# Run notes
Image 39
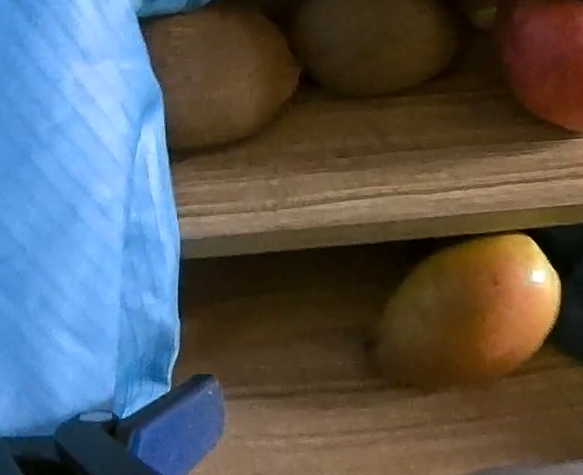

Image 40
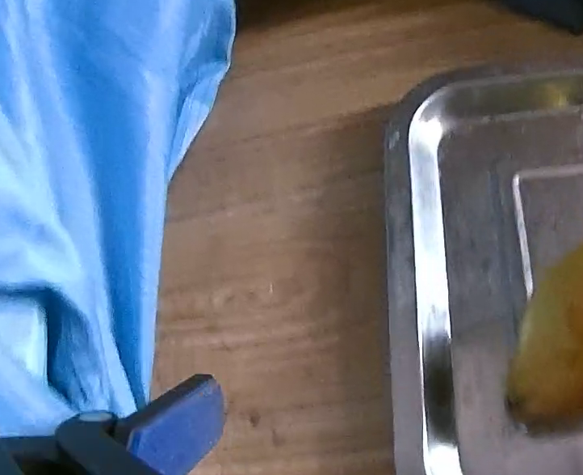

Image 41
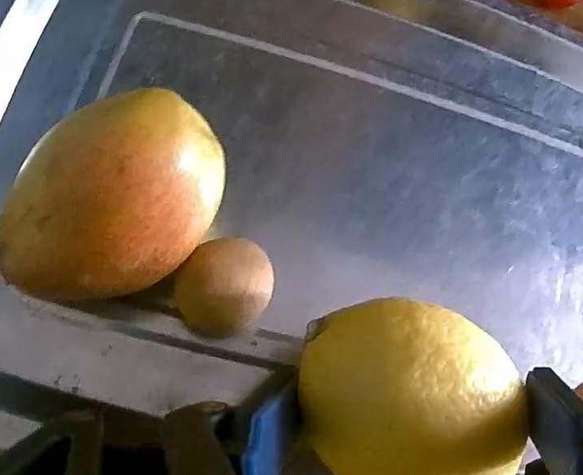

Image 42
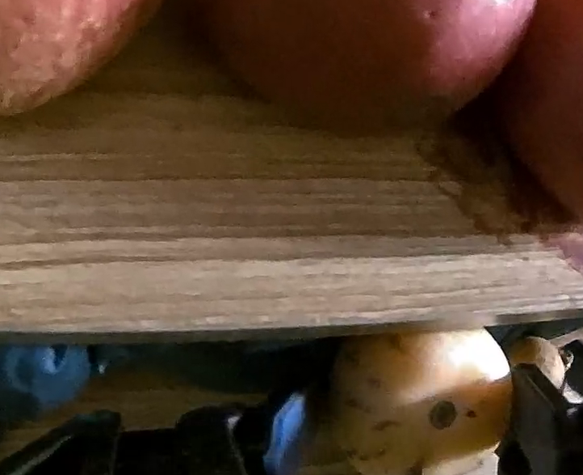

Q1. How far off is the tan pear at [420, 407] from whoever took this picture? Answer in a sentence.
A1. It's 12.1cm away.

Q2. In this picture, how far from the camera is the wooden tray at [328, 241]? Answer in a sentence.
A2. The camera is 11.7cm from the wooden tray at [328, 241].

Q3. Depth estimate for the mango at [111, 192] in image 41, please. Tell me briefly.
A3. Maybe 14.3cm.

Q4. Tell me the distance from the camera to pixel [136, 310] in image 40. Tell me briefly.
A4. Approximately 24.5cm.

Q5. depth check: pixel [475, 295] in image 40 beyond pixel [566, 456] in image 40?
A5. yes

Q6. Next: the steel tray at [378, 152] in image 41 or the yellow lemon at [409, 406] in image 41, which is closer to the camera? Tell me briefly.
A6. The yellow lemon.

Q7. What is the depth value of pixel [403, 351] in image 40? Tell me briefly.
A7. Looks like 21.3cm.

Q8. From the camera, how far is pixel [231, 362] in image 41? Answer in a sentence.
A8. The camera is 18.2cm from pixel [231, 362] in image 41.

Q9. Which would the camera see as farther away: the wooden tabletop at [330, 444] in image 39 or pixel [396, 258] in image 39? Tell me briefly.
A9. Farther: pixel [396, 258] in image 39

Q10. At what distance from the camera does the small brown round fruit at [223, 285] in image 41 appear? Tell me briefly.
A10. Looks like 16.6cm.

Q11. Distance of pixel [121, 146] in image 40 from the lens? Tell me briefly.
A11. Close to 23.6cm.

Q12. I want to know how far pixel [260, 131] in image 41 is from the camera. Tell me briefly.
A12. 20.4cm.

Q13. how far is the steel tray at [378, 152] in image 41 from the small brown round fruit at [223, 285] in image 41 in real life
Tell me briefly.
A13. Best guess: 7.9cm.

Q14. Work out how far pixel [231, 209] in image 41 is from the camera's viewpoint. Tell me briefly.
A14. Looks like 19.5cm.

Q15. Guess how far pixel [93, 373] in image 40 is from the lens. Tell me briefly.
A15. Looks like 19.9cm.

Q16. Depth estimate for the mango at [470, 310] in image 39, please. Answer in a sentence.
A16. The depth is 23.4cm.

